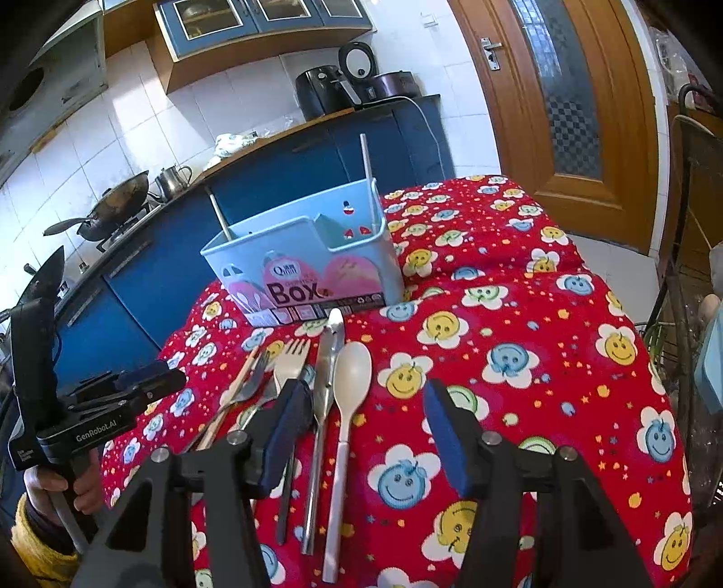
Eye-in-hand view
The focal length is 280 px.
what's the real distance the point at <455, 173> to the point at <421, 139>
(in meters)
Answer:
Approximately 0.362 m
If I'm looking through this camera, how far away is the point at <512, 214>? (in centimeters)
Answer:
Approximately 30.5 cm
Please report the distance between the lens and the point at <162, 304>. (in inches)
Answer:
Approximately 24.4 in
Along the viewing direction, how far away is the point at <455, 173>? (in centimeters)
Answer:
Approximately 138.9 cm
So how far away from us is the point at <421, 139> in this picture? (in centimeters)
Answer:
Approximately 112.9 cm
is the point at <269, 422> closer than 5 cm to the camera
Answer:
No
